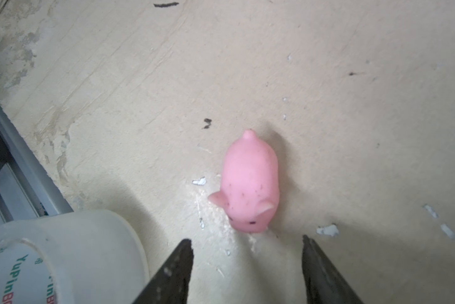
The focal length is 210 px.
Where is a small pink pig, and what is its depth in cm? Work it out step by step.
Pixel: (251, 184)
Edge pixels: (222, 171), (279, 194)
Size in pixels = √((279 - 222)² + (194 - 171)²) = 61 px
True size ≈ 3.1 cm
Distance from the camera = focal length × true size / size in pixels = 210 × 3.1 / 61 = 10.7 cm
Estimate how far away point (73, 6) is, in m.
0.213
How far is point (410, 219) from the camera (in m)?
0.102
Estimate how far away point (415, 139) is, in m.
0.107
